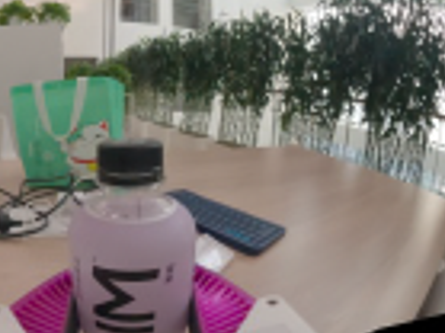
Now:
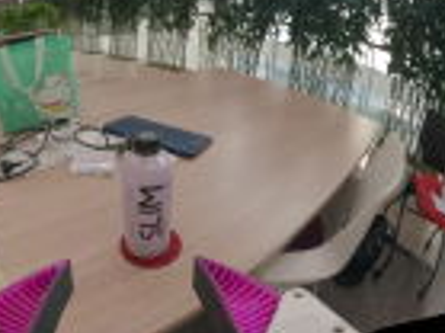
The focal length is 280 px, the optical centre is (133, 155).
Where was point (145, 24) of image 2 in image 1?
[219, 98]
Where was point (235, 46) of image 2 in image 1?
[309, 126]
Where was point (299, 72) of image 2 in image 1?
[372, 154]
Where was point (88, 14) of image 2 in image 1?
[162, 84]
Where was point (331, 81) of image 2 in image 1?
[403, 162]
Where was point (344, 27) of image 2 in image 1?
[416, 98]
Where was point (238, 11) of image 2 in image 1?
[313, 87]
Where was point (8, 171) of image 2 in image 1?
[3, 228]
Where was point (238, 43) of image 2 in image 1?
[312, 123]
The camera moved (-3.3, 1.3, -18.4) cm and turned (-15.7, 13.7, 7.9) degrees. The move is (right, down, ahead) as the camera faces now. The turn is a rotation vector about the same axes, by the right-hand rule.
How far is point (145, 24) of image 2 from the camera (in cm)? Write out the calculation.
Match in image 1: (219, 98)
Lens distortion: too large to triangulate
Depth ≈ 332.9 cm
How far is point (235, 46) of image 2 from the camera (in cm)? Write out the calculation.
Match in image 1: (309, 126)
Lens distortion: too large to triangulate
Depth ≈ 251.4 cm
